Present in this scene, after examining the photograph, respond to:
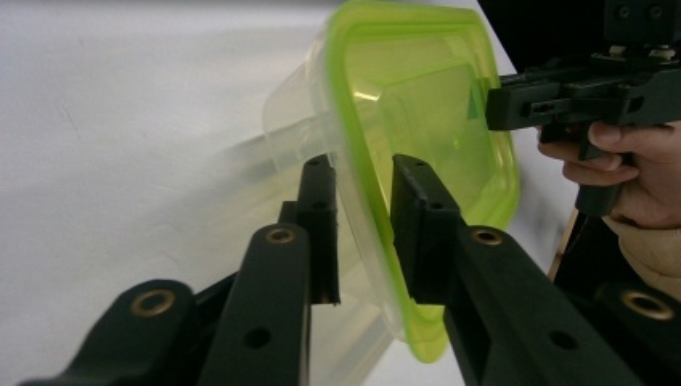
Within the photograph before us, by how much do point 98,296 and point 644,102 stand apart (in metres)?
0.252

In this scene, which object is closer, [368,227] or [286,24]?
[368,227]

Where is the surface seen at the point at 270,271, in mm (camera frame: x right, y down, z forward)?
(-13, 14, 63)

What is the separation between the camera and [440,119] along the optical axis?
18.3 centimetres

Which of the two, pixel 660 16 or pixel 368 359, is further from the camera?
pixel 660 16

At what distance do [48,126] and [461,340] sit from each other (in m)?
0.133

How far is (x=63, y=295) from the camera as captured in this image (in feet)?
0.318

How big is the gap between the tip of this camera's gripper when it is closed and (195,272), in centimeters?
6.6

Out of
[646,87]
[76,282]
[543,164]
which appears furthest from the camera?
[543,164]

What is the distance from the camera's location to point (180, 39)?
15.1cm

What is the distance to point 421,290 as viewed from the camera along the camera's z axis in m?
0.085

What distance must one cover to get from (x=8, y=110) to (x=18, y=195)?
27 mm

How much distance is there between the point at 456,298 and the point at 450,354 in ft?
0.448

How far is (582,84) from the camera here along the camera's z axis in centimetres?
18.7

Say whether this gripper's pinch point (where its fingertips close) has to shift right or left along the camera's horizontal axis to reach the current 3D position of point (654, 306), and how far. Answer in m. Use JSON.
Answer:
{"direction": "right", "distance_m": 0.049}

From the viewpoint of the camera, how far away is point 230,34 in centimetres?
17.1

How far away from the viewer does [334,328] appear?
0.149 m

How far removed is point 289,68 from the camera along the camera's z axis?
0.189 m

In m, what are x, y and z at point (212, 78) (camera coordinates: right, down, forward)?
(-0.057, -0.051, 0.154)

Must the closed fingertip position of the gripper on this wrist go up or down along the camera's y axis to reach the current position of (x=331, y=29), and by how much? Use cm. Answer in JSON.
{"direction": "up", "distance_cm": 4.2}

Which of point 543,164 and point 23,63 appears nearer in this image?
point 23,63

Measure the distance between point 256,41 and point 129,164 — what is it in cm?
9.7

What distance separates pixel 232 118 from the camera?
0.153 m

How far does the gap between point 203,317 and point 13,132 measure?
0.092 m

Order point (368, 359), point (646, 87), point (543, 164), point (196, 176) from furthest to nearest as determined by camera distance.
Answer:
point (543, 164) → point (646, 87) → point (368, 359) → point (196, 176)

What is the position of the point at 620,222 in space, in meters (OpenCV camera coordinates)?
(0.213, 0.022, 0.262)

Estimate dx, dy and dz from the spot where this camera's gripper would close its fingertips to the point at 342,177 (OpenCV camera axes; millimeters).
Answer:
(-4, 0, -3)
